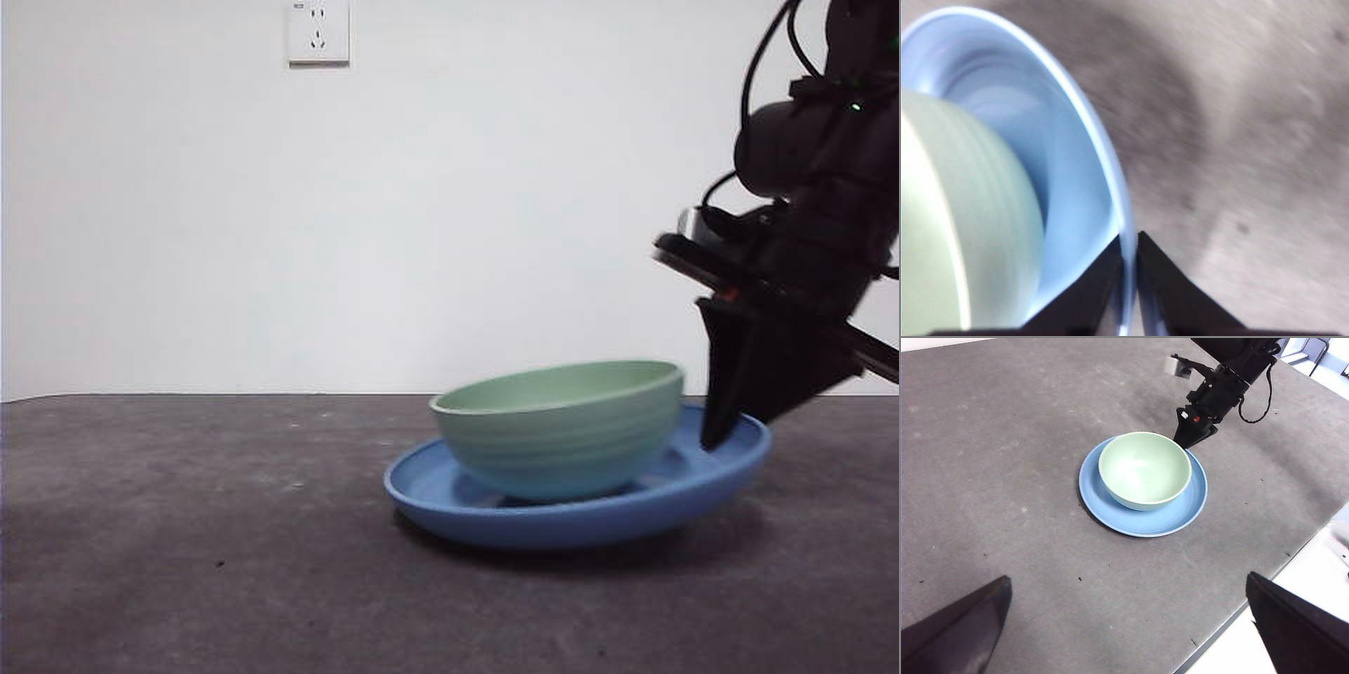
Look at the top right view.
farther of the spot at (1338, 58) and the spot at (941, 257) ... spot at (941, 257)
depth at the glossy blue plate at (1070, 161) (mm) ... 132
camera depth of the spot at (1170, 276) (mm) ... 87
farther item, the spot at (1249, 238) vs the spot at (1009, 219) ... spot at (1249, 238)
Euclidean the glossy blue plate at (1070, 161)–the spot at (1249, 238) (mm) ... 82
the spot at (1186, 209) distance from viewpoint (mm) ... 142
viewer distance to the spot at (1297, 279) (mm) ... 129
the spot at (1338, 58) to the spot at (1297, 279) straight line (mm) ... 86
